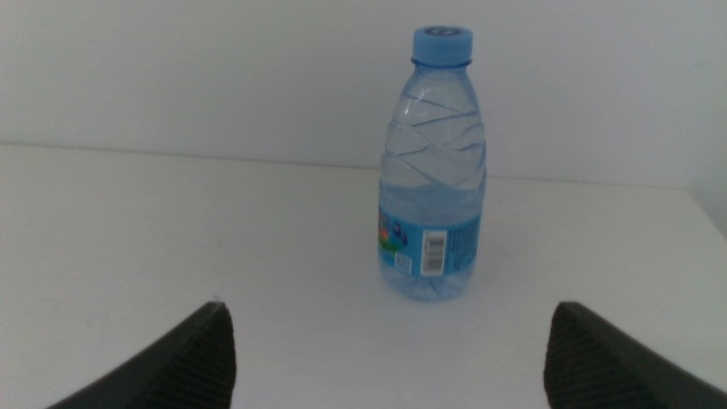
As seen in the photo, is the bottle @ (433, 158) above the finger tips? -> yes
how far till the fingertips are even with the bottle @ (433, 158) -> approximately 0.185 metres
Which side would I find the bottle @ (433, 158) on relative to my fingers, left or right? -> right
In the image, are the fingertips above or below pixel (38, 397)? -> above
